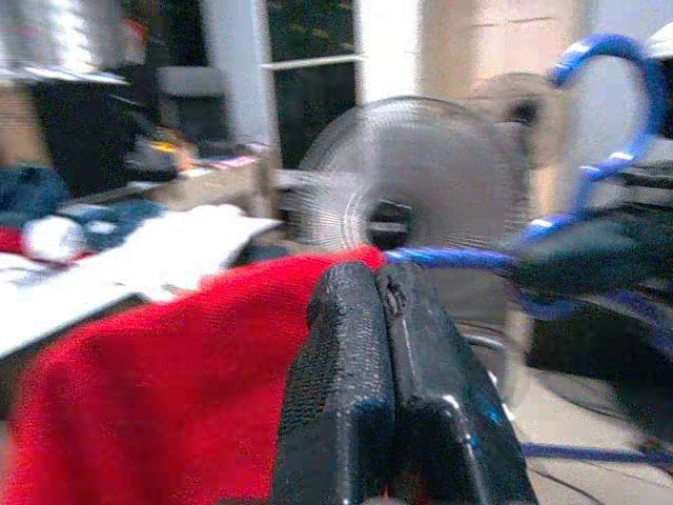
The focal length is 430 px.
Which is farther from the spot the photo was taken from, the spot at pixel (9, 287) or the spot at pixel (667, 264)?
the spot at pixel (9, 287)
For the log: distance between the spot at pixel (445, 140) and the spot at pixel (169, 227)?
about 21.2 in
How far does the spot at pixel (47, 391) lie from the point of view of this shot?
about 5.1 in
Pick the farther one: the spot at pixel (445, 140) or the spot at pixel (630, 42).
the spot at pixel (445, 140)
